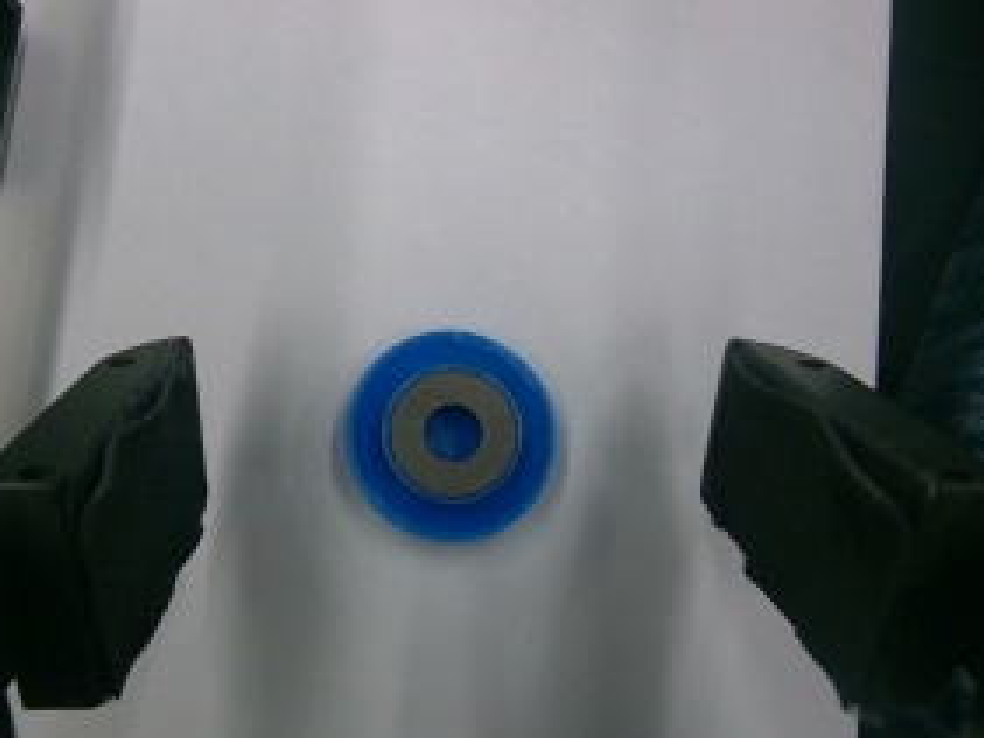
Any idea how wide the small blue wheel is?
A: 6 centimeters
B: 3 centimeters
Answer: B
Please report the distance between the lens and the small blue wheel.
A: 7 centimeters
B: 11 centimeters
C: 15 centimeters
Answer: B
